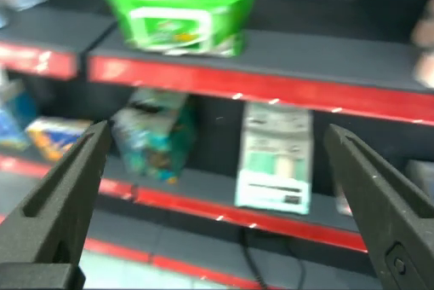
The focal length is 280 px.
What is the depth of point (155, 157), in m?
0.67
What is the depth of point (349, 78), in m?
0.39
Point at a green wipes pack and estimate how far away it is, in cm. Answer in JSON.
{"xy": [182, 16], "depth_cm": 39.1}
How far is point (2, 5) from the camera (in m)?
0.57
